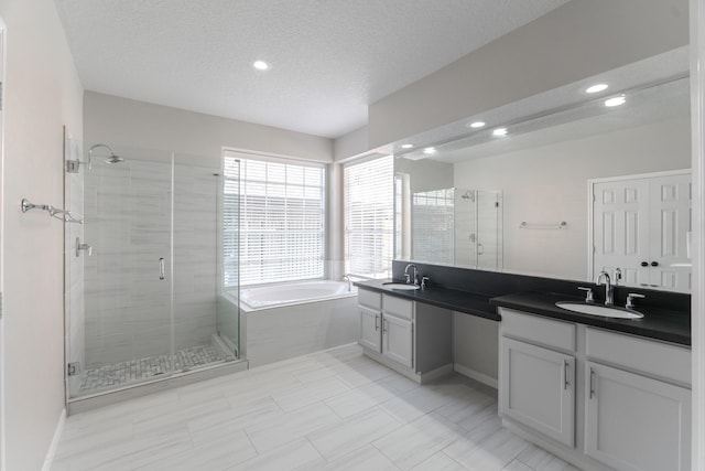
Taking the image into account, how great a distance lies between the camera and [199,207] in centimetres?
363

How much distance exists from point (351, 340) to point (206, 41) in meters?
3.28

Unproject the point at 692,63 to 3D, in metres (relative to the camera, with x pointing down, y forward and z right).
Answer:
(-0.35, 0.67, 0.70)

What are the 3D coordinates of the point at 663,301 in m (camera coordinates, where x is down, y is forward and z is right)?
(0.39, 1.92, 1.83)

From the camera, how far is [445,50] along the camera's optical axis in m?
2.47

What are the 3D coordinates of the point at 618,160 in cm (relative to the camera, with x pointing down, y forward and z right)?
(-48, 209, 170)

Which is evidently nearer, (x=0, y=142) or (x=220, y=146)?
(x=0, y=142)

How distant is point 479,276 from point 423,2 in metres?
2.13

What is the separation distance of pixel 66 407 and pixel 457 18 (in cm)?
393

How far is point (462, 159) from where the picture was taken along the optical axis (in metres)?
3.08

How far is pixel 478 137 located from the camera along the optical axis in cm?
289

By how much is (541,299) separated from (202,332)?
3.40 m

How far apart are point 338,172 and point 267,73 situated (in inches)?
88.2

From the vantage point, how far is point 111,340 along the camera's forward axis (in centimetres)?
317

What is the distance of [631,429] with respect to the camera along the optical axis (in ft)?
5.41

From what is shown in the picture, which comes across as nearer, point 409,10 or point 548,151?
point 409,10

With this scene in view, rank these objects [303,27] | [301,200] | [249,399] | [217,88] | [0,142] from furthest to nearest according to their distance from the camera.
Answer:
1. [301,200]
2. [217,88]
3. [249,399]
4. [303,27]
5. [0,142]

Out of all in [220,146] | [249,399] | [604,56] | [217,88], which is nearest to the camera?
[604,56]

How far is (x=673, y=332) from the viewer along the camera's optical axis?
1.52 m

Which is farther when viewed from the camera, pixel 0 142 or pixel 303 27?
pixel 303 27

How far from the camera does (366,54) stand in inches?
99.4

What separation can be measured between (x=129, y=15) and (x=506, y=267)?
3.25m

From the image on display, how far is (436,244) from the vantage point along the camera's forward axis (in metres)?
3.38
